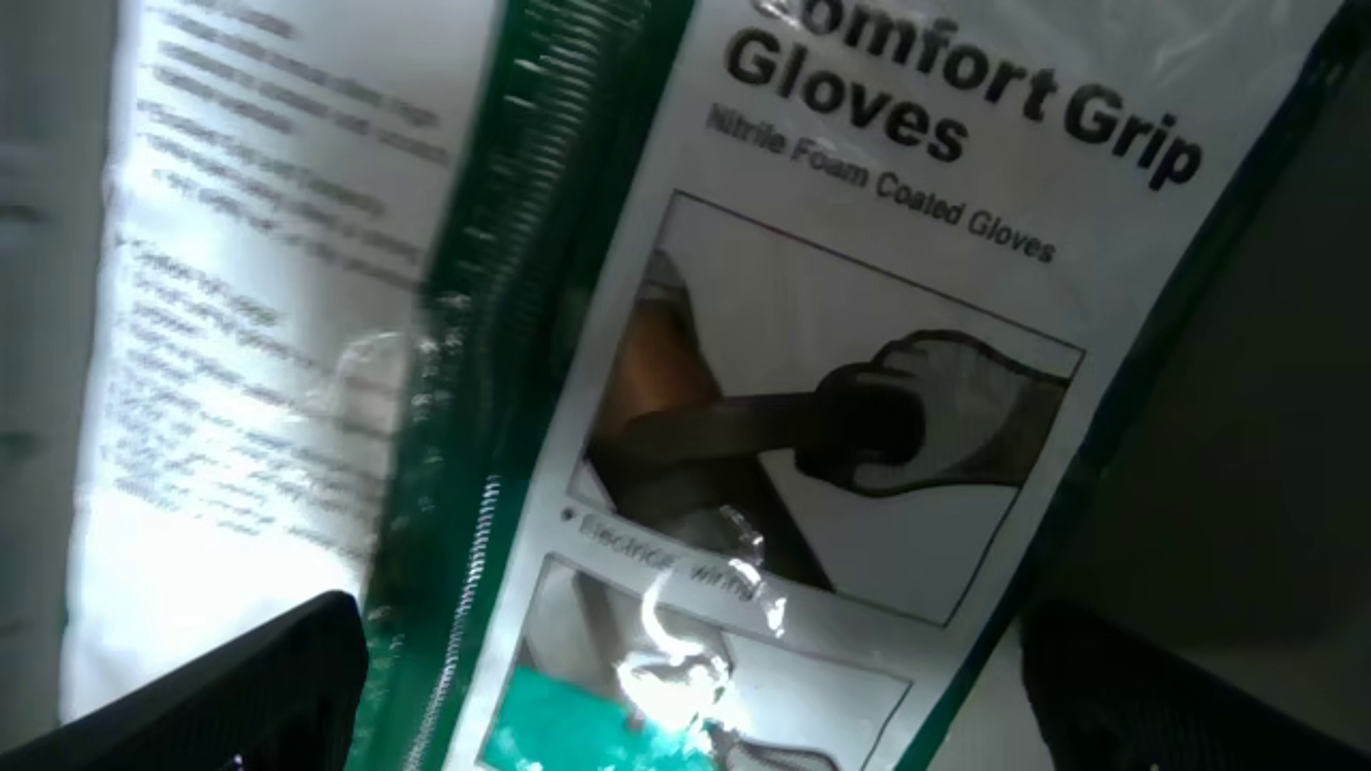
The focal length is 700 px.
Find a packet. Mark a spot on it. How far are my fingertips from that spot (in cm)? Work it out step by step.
Where the fingertips would meet: at (683, 632), depth ≈ 9.5 cm
Packet: at (654, 407), depth ≈ 8.9 cm
Ahead = object depth − fingertip depth = 8.9 − 9.5 = -0.6 cm
Right of the fingertips ≈ -0.4 cm
Down from the fingertips ≈ -3.1 cm
Distance = √(ahead² + right² + down²) = √((-0.6)² + (-0.4)² + (-3.1)²) = 3.2 cm
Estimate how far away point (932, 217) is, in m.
0.080
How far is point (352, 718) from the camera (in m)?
0.095
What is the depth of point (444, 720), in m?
0.107
